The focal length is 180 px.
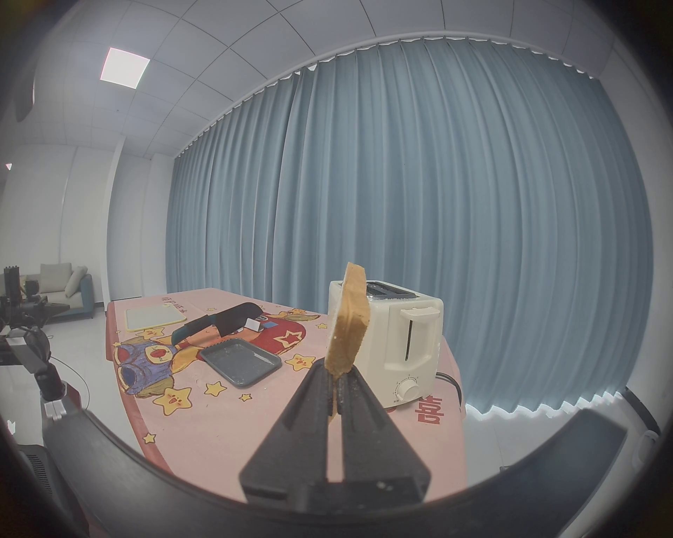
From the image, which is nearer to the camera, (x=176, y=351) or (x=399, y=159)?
(x=176, y=351)

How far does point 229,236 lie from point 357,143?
1438 millimetres

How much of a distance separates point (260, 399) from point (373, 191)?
43.69 inches

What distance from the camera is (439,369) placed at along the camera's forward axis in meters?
0.302

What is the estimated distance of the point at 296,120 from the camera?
121.9 centimetres

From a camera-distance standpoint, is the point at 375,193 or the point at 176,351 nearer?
the point at 176,351

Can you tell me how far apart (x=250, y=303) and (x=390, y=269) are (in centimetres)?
77.2

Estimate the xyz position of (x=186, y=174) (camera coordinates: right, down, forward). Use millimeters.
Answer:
(-2415, -1516, 2215)

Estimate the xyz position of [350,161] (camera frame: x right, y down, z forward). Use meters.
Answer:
(0.094, -0.696, 1.078)

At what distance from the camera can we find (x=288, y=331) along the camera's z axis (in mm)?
482

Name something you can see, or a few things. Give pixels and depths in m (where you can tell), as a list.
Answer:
- bread [349,322]
- toaster [386,329]: 0.206 m

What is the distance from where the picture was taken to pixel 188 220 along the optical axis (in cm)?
212.3

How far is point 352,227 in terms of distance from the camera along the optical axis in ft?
3.577

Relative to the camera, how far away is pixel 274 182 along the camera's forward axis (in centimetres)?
132.5

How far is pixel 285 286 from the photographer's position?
1352 millimetres

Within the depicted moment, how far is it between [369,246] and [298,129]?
3.713ft

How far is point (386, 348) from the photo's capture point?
0.677 ft
